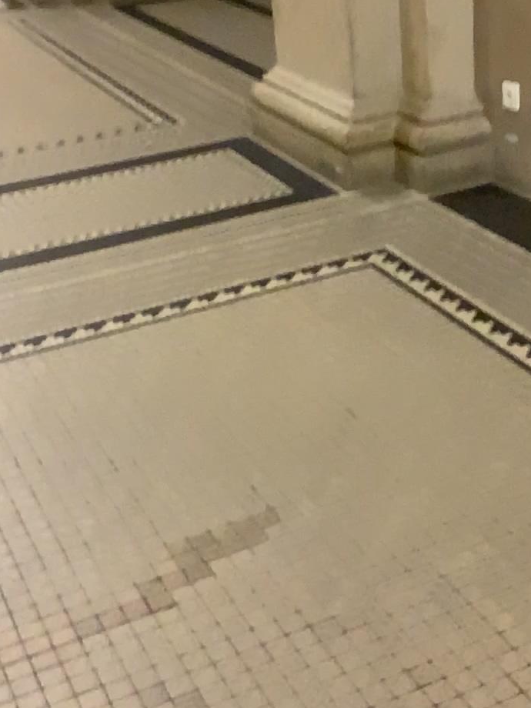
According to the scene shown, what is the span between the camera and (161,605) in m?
2.19

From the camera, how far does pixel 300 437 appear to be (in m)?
2.64

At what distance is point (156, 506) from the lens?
2457 millimetres

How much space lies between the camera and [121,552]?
7.65 ft

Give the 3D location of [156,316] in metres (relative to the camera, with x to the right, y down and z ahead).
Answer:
(-0.29, -0.10, 3.29)

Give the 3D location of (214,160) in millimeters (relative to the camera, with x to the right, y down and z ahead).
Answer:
(-181, -683, 4336)

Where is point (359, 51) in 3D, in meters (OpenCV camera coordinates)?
(0.30, -0.98, 3.94)

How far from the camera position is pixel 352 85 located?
13.2 feet

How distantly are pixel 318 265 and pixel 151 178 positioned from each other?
40.2 inches

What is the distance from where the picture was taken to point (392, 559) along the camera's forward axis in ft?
7.35

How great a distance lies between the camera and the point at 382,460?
2.53 m

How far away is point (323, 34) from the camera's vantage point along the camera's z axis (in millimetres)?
4089

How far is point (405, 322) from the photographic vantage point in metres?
3.11
